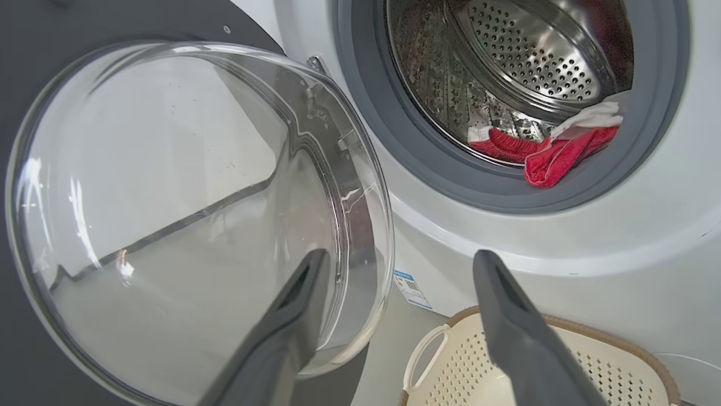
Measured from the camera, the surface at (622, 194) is 32 cm away.
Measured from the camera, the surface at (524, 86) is 71 cm away.
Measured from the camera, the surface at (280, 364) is 7 cm away.
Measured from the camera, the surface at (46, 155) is 20 cm away.
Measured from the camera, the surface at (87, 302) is 20 cm away.
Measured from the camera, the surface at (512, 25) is 66 cm away.
